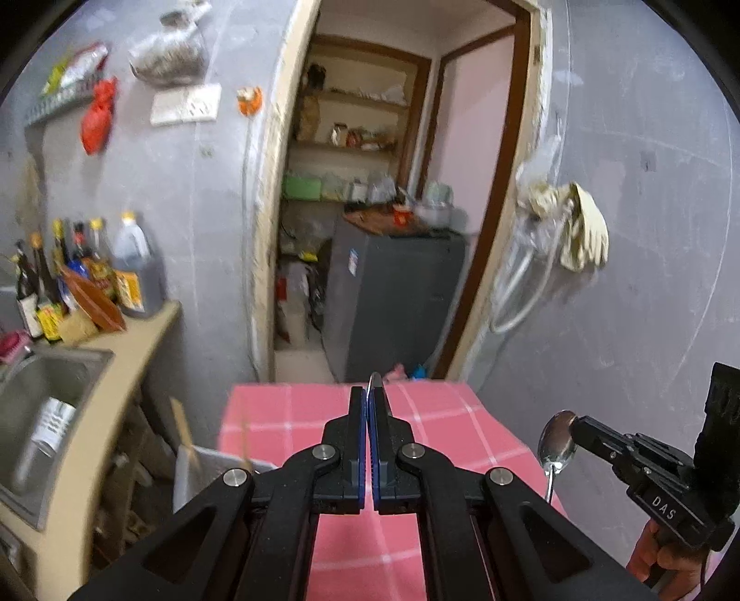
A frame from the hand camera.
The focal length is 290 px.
camera depth of the surface at (249, 181): 547 mm.
camera-to-surface at (508, 419) distance: 912 mm.
estimated depth of the surface at (489, 355): 1000 mm.
the surface at (294, 286) range from camera: 1607 mm.
the surface at (320, 370) range from camera: 1648 mm.
